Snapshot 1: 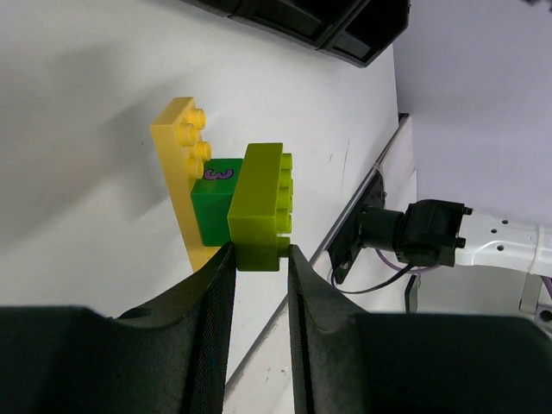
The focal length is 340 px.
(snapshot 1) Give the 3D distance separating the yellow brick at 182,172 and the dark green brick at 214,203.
0.018 m
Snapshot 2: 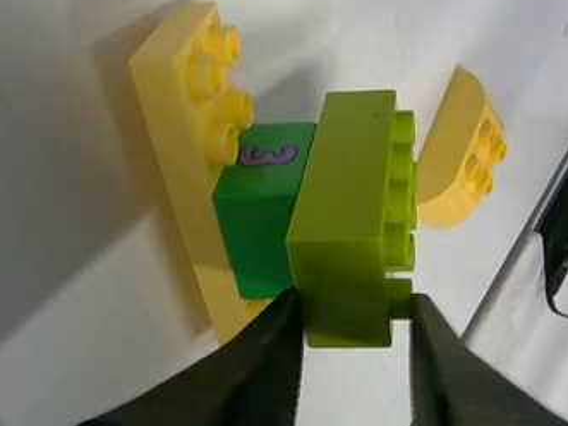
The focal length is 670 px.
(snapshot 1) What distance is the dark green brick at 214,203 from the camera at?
0.142 m
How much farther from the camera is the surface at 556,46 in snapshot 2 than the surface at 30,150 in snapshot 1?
0.187 m
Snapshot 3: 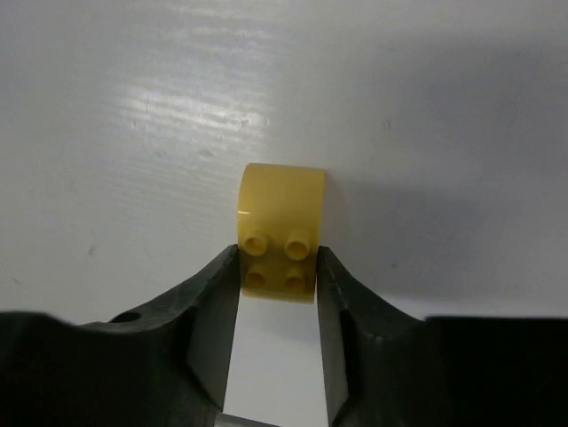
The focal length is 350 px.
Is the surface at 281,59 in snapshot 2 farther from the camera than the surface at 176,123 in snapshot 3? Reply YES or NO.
YES
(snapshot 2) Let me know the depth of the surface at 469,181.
0.265 m
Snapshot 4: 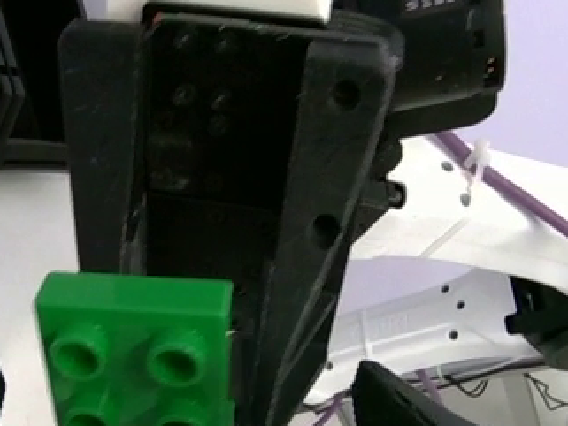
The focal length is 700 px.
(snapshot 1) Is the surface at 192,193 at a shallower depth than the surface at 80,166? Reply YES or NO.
YES
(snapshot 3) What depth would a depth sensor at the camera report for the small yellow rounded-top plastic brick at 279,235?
0.127 m
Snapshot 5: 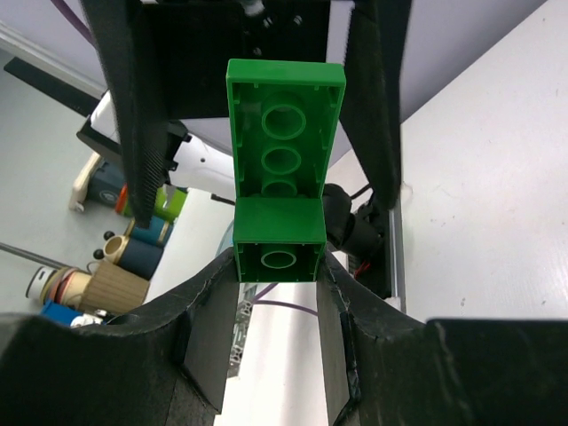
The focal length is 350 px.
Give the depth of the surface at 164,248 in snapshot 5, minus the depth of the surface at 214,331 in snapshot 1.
2.303 m
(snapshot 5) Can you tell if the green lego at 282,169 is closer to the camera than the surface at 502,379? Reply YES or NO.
NO
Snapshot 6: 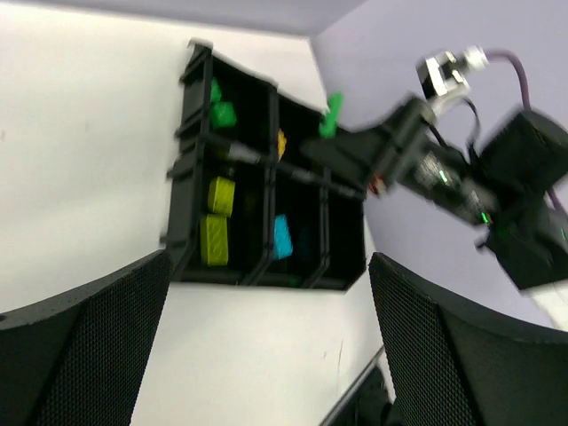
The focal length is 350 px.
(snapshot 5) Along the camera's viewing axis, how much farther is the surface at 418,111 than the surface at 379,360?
0.603 m
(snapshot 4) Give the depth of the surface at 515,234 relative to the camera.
0.379 m
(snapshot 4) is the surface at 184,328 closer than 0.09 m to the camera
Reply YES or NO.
NO
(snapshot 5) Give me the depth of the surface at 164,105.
0.152 m
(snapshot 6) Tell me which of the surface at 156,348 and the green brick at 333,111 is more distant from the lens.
the surface at 156,348
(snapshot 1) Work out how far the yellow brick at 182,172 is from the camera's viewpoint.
0.135 m
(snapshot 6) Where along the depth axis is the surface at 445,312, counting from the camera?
0.084 m
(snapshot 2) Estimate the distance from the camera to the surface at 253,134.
0.161 m
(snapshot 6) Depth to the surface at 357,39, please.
0.704 m
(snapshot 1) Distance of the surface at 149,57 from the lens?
0.215 m
